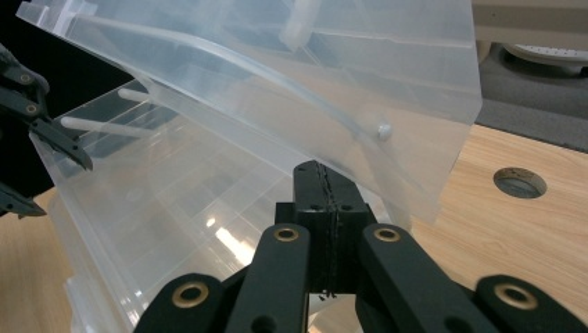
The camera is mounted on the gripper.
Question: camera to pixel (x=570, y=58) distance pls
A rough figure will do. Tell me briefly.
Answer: The range from the camera to pixel (x=570, y=58) is 1.35 m.

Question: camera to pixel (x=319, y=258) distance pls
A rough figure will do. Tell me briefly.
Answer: The range from the camera to pixel (x=319, y=258) is 0.08 m.

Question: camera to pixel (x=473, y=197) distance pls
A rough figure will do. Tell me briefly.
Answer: The range from the camera to pixel (x=473, y=197) is 0.33 m.

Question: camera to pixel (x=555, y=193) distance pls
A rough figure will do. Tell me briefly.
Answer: The range from the camera to pixel (x=555, y=193) is 0.32 m.

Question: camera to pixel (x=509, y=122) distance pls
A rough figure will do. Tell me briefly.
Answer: The range from the camera to pixel (x=509, y=122) is 1.25 m.

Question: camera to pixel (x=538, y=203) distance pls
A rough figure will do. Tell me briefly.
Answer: The range from the camera to pixel (x=538, y=203) is 0.31 m.

